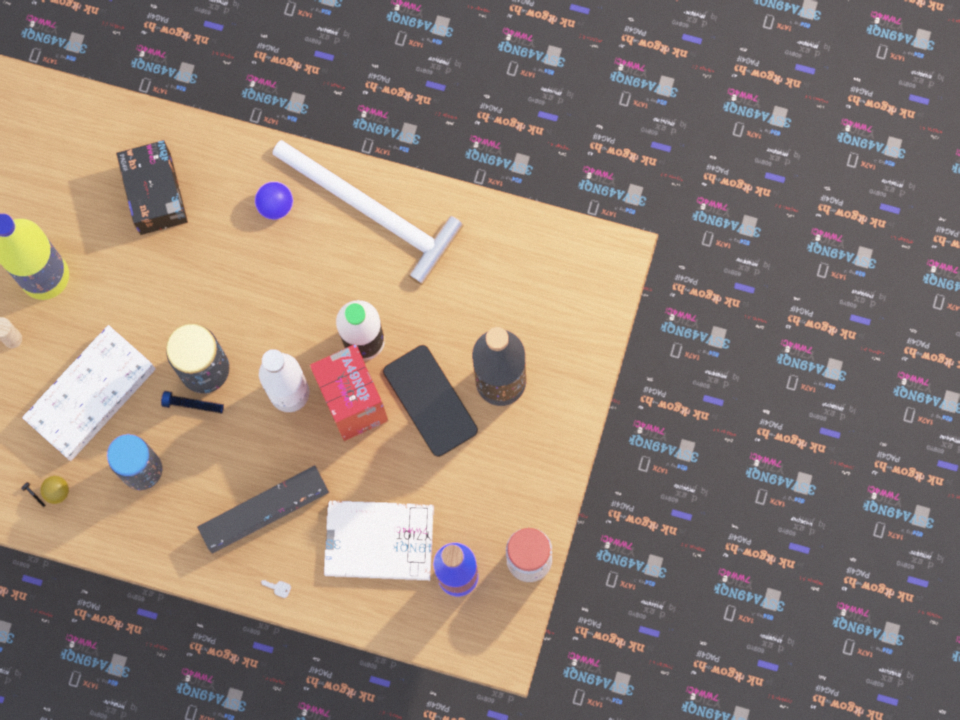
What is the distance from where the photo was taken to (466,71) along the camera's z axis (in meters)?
4.54

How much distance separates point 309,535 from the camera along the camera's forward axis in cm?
375.6

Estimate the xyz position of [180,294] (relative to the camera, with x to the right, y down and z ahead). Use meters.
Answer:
(-0.452, -0.099, 3.837)

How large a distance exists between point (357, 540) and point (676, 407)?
868mm

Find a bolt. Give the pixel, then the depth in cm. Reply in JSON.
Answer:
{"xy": [190, 403], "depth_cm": 378.3}

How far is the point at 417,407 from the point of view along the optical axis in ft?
12.41

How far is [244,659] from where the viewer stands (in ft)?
14.21

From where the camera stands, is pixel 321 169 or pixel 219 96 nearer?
pixel 321 169

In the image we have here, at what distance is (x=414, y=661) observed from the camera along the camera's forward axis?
3714 mm

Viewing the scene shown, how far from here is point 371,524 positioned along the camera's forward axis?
3737 mm

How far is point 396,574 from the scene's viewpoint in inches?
146.48

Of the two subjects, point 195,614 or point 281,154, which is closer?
point 281,154

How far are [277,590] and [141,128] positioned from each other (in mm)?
744

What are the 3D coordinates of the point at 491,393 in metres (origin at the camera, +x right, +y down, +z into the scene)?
(0.017, 0.049, 3.705)

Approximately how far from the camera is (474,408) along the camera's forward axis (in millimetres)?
3789

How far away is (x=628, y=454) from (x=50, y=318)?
1083 millimetres

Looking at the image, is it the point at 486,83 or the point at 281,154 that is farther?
the point at 486,83

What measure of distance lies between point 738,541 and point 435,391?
80.4 centimetres
